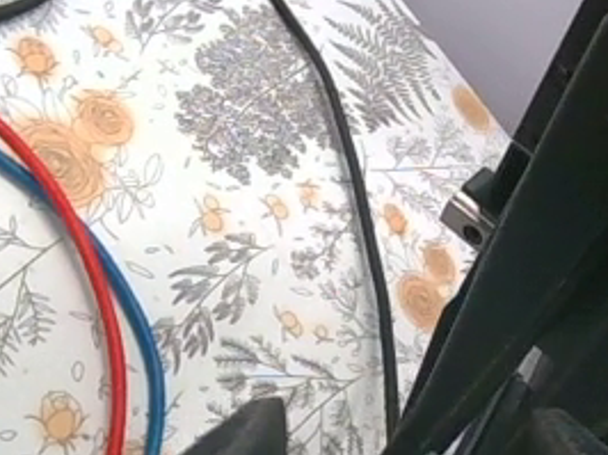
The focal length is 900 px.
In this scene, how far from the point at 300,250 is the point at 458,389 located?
1.025 ft

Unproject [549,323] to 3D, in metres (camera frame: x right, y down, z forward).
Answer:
(0.046, 0.018, 0.162)

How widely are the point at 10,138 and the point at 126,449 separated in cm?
13.2

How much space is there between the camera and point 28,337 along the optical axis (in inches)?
13.82

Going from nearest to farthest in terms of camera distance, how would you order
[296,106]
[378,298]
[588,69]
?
[588,69] → [378,298] → [296,106]

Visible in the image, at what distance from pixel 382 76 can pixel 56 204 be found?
29.8 centimetres

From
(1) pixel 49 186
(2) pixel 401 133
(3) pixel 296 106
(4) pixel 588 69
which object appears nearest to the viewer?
(4) pixel 588 69

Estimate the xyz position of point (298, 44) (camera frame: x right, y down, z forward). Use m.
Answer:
(-0.002, -0.112, 0.571)

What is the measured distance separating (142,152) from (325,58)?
18.5 centimetres

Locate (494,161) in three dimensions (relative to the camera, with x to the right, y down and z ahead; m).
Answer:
(0.142, -0.049, 0.662)

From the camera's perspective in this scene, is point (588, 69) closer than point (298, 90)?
Yes

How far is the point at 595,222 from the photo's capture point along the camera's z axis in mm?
153

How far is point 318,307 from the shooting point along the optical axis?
18.11 inches

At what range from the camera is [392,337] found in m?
0.48

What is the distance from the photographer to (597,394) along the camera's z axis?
15.7cm

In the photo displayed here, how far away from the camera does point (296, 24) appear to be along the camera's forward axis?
0.58 m

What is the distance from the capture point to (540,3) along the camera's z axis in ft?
2.26

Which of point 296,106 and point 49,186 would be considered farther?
point 296,106

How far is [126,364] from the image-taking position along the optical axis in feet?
1.18

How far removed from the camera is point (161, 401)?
1.199 ft

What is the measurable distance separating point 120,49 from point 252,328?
0.15 meters

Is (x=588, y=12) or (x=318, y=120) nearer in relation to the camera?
(x=588, y=12)
